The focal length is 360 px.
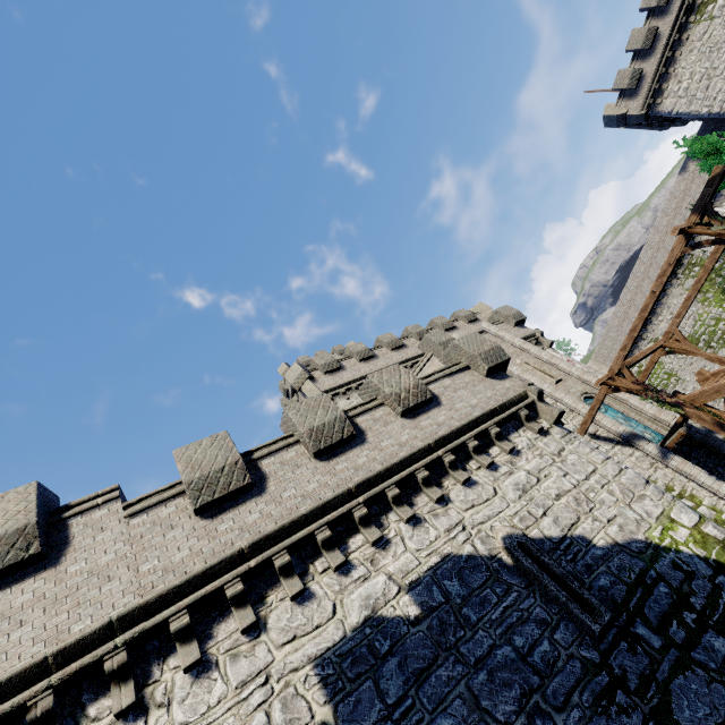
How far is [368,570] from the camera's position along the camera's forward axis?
25.6 feet

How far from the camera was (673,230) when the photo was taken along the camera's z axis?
11.5 metres

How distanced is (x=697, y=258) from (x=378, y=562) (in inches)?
1642

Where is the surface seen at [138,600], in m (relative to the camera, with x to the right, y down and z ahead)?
(-4.09, 4.36, 6.62)

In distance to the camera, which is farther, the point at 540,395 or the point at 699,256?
the point at 699,256

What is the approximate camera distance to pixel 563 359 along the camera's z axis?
22922 millimetres

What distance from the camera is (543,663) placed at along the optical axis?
659 centimetres

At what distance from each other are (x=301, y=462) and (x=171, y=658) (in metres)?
4.43

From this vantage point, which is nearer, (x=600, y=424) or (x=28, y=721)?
(x=28, y=721)

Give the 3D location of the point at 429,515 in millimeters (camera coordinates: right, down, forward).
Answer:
(1663, 3788, 8945)

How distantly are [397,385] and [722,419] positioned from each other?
11.7 metres

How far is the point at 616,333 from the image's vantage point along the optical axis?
40.0m

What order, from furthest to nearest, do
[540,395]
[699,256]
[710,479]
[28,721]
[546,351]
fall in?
[699,256] > [546,351] > [710,479] > [540,395] > [28,721]

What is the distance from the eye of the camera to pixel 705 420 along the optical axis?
521 inches

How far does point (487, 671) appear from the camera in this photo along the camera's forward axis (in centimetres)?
646

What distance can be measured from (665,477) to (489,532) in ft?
39.4

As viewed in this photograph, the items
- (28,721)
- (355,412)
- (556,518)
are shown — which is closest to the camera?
(28,721)

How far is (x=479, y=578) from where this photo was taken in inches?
306

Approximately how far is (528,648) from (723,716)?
3102 millimetres

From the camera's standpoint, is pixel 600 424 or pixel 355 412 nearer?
pixel 355 412

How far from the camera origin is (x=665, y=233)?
34031 mm

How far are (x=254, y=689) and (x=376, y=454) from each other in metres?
5.27

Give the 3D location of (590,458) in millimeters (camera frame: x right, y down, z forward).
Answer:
(6769, 2839, 10750)
